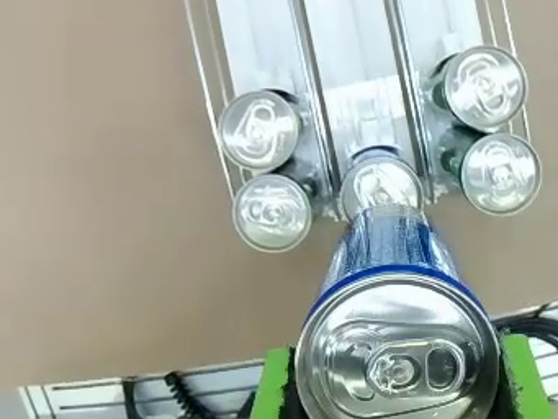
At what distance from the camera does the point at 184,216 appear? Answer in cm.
53.0

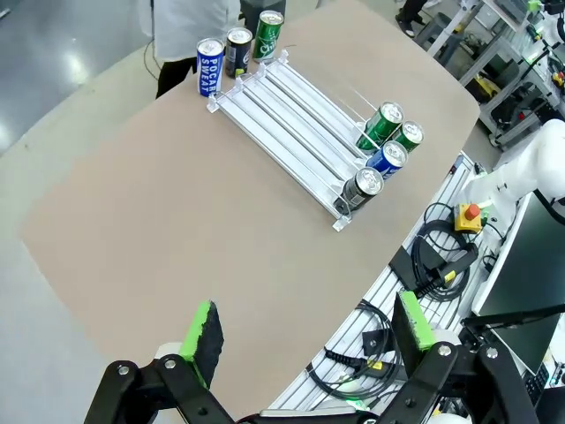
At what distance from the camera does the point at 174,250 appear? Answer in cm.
55.0

